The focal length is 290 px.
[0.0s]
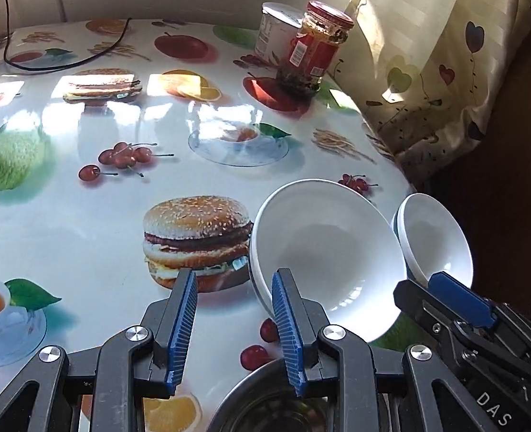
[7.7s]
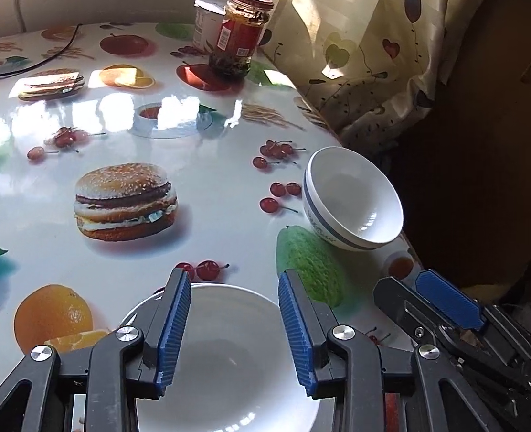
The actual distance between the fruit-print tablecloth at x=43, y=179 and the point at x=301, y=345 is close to 26.2 cm.
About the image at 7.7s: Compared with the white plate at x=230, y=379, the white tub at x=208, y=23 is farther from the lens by 22.9 cm.
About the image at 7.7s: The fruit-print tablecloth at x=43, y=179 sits 21.3 cm from the camera.
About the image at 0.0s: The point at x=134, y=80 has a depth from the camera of 29.5 cm.
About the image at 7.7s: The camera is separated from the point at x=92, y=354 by 6.3 cm.
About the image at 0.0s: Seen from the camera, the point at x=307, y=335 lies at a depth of 8.1 cm.
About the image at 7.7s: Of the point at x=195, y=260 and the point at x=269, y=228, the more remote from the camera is the point at x=269, y=228.
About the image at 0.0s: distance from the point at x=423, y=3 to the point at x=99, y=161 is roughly 56.0 cm
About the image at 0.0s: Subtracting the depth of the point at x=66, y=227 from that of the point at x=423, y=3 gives 18.0 cm.
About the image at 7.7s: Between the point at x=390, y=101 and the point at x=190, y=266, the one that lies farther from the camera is the point at x=390, y=101.
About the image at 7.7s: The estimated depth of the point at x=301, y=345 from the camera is 8.0 cm.
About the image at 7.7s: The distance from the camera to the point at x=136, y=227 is 22.9 cm.
